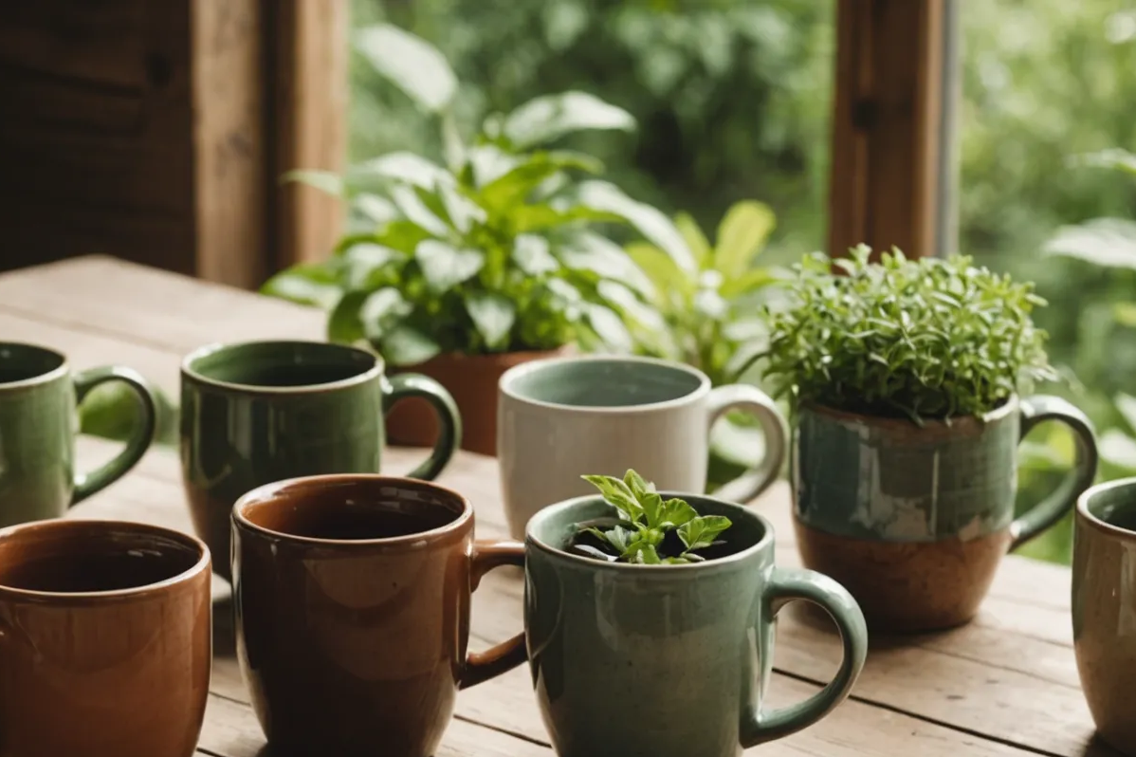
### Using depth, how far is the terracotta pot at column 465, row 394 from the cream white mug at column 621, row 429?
Roughly 22.9 centimetres

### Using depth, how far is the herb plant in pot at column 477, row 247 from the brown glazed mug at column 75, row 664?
Roughly 48.4 centimetres

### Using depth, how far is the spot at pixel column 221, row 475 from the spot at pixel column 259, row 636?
Roughly 14.9 centimetres

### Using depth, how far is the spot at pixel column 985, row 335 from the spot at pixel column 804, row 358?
Roughly 6.5 centimetres

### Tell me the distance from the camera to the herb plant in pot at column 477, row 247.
Roughly 133.6 centimetres

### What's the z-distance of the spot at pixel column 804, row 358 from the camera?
Roughly 106.1 centimetres

